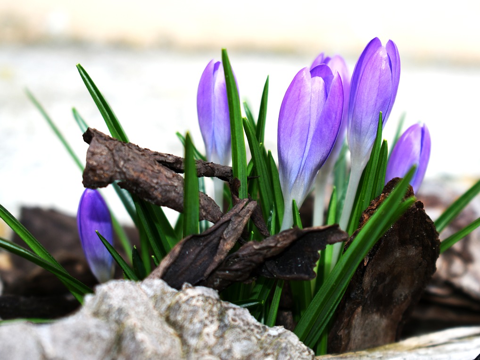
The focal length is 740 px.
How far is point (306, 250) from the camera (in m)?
0.20
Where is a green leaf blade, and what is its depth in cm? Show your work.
Position in the image: (235, 127)
Edges: (224, 49), (244, 197)
Span in the image = √((244 − 224)² + (197 − 49)²) = 149 px
Physical span ≈ 4.6 cm
Distance = focal length × physical span / span in the image = 740 × 4.6 / 149 = 22.8 cm
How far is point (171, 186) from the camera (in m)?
0.21
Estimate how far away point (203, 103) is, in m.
0.23
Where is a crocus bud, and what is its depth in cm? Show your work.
Position in the image: (307, 130)
Edges: (284, 228), (323, 64)
Span in the image = √((323 − 284)² + (228 − 64)²) = 169 px
Physical span ≈ 5.0 cm
Distance = focal length × physical span / span in the image = 740 × 5.0 / 169 = 21.9 cm
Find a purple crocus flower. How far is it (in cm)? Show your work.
Position in the image: (368, 112)
Edges: (335, 260), (380, 41)
Span in the image = √((380 − 335)² + (260 − 41)²) = 224 px
Physical span ≈ 6.8 cm
Distance = focal length × physical span / span in the image = 740 × 6.8 / 224 = 22.5 cm
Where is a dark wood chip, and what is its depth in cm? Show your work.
Position in the image: (385, 280)
Edges: (351, 350), (422, 204)
Span in the image = √((422 − 351)² + (350 − 204)²) = 162 px
Physical span ≈ 5.3 cm
Distance = focal length × physical span / span in the image = 740 × 5.3 / 162 = 24.2 cm
